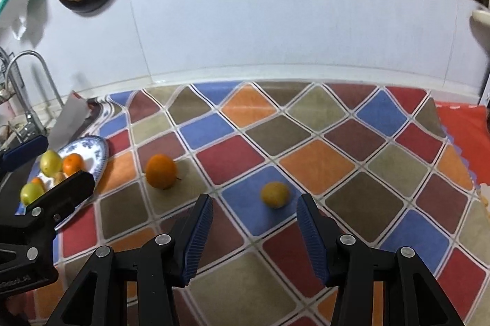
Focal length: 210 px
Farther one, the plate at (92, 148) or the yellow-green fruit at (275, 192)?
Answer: The plate.
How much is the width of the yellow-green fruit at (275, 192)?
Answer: About 2.7 cm.
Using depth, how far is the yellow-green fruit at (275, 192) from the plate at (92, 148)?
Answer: About 32.4 cm.
